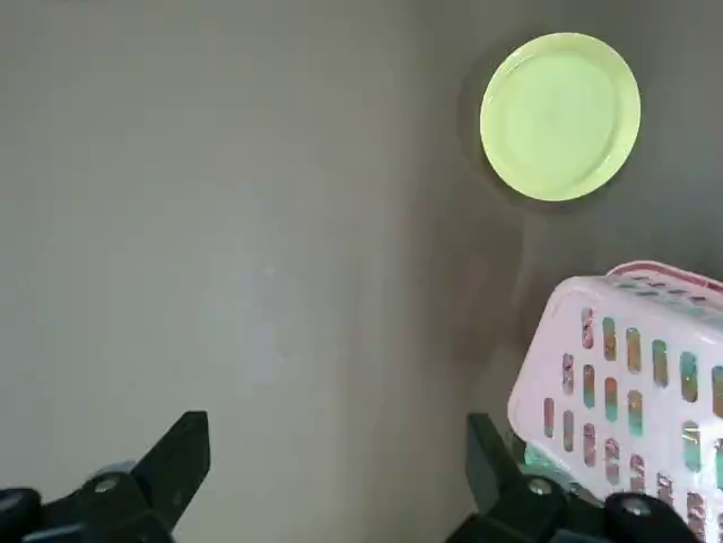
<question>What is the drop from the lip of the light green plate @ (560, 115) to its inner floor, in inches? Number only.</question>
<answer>0.5</answer>
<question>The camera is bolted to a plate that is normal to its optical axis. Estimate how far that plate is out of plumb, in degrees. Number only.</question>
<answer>81</answer>
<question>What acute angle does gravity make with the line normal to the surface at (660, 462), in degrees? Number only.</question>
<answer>70</answer>
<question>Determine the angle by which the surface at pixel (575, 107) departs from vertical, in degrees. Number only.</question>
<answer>88</answer>
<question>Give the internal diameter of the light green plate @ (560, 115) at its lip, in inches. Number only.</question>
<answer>6.8</answer>
